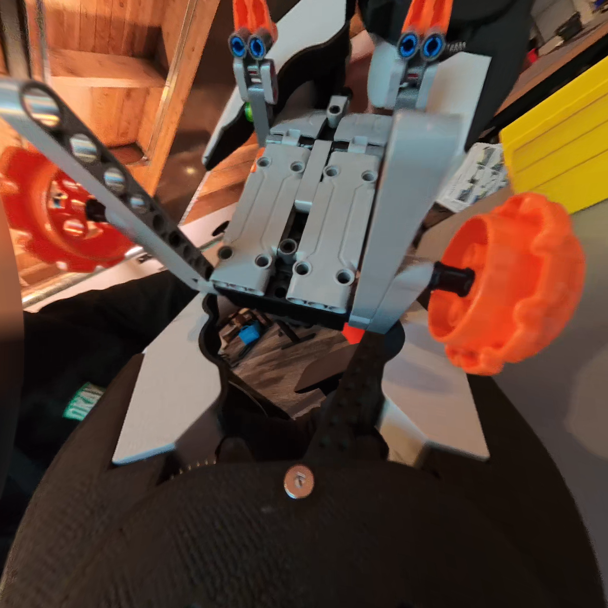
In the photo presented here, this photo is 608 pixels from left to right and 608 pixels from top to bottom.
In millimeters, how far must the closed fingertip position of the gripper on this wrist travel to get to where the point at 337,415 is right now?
156

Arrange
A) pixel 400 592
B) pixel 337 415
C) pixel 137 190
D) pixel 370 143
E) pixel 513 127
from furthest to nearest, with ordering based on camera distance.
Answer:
pixel 513 127, pixel 337 415, pixel 370 143, pixel 137 190, pixel 400 592

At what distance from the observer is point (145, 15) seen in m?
2.498

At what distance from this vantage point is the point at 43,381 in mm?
264

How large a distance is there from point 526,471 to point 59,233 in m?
0.123

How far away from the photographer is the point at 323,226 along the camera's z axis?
0.319ft

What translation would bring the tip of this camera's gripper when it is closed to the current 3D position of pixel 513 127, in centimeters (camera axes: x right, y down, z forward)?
(33.5, -26.7, 25.3)

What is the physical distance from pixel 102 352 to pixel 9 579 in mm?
336

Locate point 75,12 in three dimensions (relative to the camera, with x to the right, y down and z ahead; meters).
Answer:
(-1.892, -2.417, 2.113)

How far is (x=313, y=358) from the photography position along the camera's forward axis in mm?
2345

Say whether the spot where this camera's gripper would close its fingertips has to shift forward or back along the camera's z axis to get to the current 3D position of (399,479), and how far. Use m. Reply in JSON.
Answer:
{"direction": "back", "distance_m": 0.103}

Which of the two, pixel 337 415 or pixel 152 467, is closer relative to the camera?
pixel 152 467

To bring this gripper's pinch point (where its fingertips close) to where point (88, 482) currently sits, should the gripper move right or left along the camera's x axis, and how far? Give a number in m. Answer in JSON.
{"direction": "left", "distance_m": 0.044}

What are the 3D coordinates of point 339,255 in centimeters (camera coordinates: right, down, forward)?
(1.3, -1.8, 9.3)

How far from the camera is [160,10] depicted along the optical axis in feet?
8.390

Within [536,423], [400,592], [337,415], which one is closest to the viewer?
[400,592]

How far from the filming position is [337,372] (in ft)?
1.795

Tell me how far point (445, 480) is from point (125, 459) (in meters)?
0.070

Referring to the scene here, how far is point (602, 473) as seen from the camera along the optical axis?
4.70 inches

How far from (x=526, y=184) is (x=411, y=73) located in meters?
0.287

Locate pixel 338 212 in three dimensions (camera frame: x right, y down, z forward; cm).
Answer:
(1.3, -3.6, 9.9)

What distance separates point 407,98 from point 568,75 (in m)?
1.638

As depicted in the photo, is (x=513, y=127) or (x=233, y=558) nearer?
(x=233, y=558)

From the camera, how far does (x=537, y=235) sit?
0.156 ft

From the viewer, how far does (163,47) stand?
282.1 cm

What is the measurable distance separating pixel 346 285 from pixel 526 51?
5.14 inches
